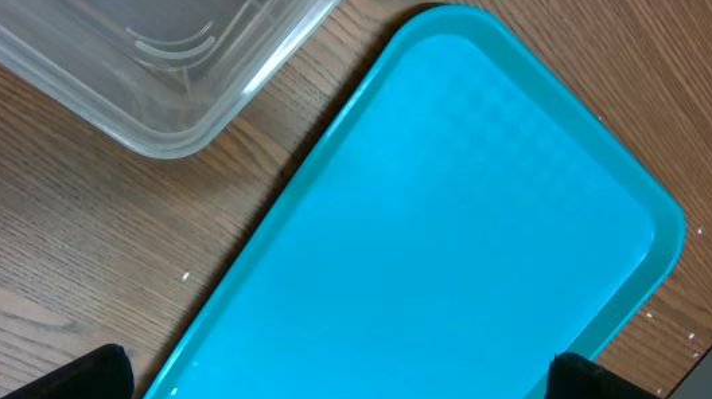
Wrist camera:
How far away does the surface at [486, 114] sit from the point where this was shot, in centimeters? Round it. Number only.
29
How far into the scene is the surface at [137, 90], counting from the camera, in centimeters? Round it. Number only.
23
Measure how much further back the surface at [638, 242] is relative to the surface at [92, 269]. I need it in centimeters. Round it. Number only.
11
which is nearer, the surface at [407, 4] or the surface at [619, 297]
surface at [407, 4]
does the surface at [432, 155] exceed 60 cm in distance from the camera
nope
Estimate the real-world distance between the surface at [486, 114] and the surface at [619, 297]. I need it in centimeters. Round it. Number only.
21
